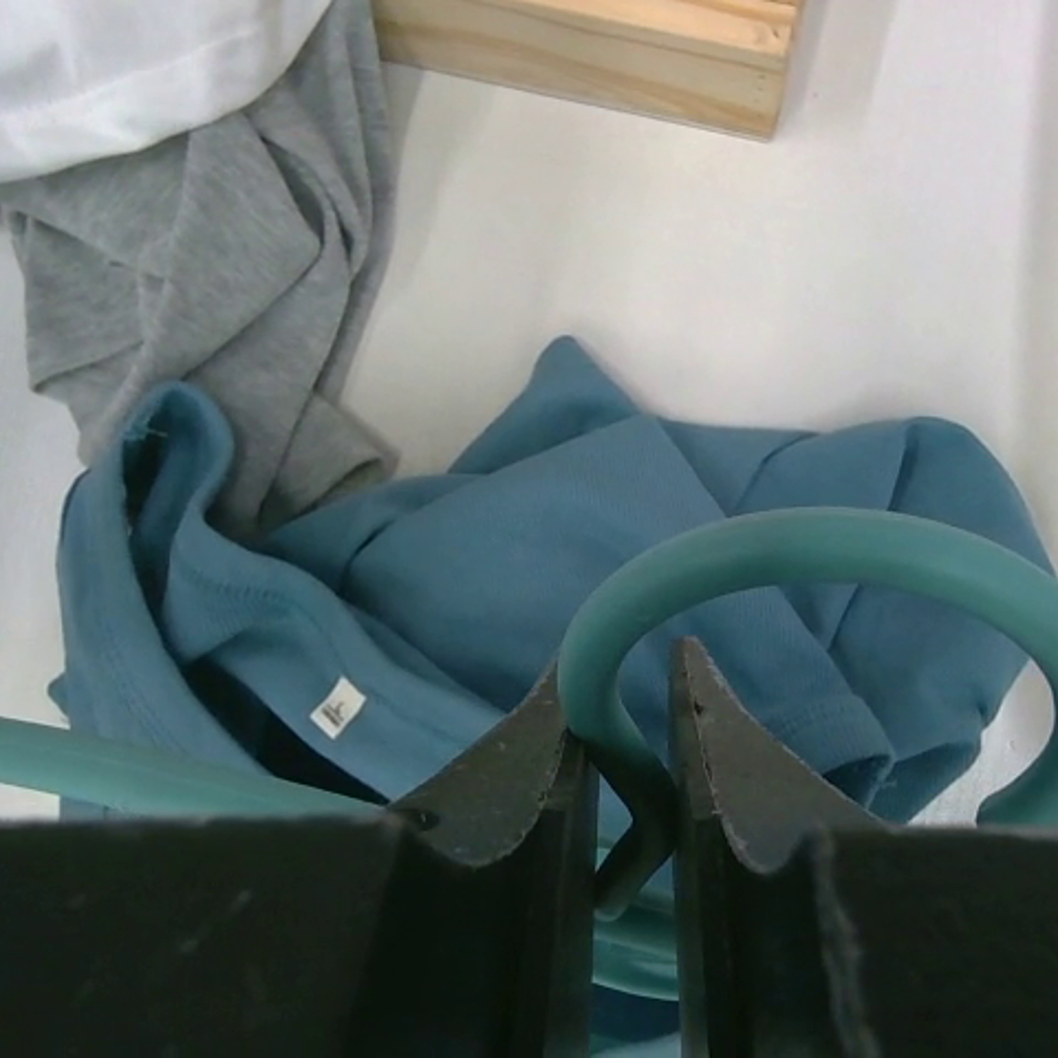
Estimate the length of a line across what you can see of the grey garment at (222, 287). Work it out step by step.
True size: about 13.0 cm
Edges: (27, 341), (386, 242)
Size in pixels = sqrt((386 - 27)^2 + (341 - 242)^2) = 372 px
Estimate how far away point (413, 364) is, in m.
0.31
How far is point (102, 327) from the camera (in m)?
0.30
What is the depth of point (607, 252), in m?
0.31
